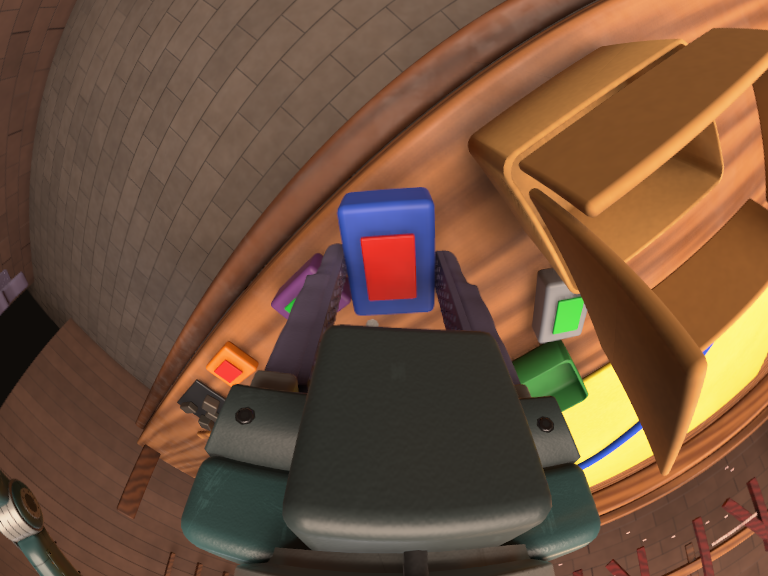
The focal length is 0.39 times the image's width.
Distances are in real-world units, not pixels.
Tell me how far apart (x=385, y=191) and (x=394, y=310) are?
64 millimetres

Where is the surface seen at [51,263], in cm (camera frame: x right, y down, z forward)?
(-245.2, -18.1, 117.6)

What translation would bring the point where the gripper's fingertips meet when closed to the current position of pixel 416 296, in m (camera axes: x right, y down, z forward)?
(0.013, 0.020, -0.014)

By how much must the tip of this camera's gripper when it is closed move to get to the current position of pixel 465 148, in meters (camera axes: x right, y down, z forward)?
(0.050, -0.076, 0.008)

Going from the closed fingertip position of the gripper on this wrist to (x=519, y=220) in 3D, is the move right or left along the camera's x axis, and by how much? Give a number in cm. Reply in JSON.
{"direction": "right", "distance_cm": 8.6}

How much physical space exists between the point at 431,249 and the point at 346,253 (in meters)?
0.042

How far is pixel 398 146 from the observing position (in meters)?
0.181

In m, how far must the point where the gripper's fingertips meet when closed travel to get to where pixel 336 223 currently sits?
0.068

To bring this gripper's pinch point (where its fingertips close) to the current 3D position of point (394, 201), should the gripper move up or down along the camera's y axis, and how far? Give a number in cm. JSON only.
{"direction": "up", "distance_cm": 2.4}

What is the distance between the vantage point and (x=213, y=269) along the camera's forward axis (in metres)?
1.121

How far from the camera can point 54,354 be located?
1236 millimetres

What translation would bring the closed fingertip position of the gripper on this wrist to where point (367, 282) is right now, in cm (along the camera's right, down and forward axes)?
(-1.2, 1.3, -1.9)

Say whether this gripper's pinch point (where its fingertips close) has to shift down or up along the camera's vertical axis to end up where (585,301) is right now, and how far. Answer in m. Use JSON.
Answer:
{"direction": "down", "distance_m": 0.021}

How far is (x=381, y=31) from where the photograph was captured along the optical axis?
2.028 feet

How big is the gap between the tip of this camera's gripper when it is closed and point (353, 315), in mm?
108

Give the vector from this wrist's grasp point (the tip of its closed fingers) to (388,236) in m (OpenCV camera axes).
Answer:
(-0.002, -0.008, -0.033)

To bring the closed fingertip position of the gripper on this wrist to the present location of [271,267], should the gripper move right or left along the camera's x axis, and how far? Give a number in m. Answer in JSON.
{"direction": "left", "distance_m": 0.101}

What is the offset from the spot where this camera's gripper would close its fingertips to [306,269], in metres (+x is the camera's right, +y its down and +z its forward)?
(-0.060, 0.002, 0.041)

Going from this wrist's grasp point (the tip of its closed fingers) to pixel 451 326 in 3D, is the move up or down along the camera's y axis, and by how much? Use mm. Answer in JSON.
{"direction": "down", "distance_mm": 31}
